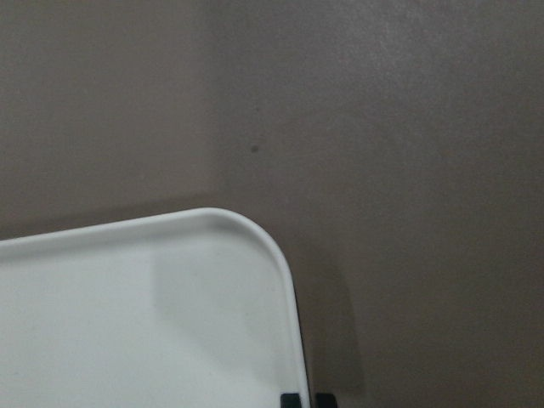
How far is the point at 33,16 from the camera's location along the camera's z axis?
0.197m

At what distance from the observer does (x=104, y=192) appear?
0.186m

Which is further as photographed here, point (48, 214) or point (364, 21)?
point (48, 214)

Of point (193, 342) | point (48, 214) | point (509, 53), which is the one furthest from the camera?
point (48, 214)

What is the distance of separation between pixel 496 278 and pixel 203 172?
0.124 m

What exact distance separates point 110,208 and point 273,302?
8.9 cm

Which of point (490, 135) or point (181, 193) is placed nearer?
point (490, 135)

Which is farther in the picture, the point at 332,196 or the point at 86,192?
the point at 86,192

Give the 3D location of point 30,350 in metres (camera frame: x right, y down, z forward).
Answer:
(-0.117, 0.071, 0.188)

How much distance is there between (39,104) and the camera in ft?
0.644

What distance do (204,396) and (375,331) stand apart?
0.078 m

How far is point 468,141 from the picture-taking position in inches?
5.77

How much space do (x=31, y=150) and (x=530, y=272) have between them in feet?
0.747

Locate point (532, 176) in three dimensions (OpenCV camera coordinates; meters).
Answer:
(0.093, -0.010, 0.141)

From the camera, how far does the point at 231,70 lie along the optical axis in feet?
0.559

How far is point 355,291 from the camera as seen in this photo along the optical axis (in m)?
0.157

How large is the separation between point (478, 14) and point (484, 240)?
0.084 m

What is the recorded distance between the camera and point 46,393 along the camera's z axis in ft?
0.601

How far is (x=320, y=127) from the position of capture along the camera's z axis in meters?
0.161

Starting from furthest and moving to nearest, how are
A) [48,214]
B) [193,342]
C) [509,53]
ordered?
[48,214] > [193,342] > [509,53]

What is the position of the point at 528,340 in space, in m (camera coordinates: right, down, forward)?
(0.092, 0.050, 0.141)

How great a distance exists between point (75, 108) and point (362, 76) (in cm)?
13.6

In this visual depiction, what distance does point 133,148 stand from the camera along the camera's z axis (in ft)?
0.599
